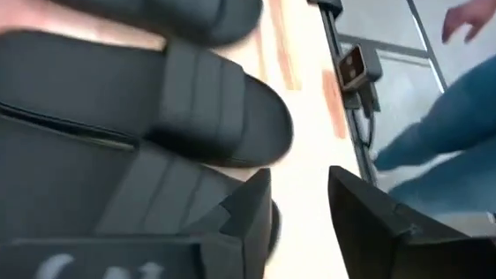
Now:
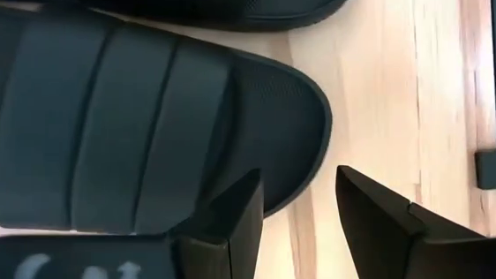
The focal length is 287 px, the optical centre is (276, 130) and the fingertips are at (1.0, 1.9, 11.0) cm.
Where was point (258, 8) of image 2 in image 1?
[240, 152]
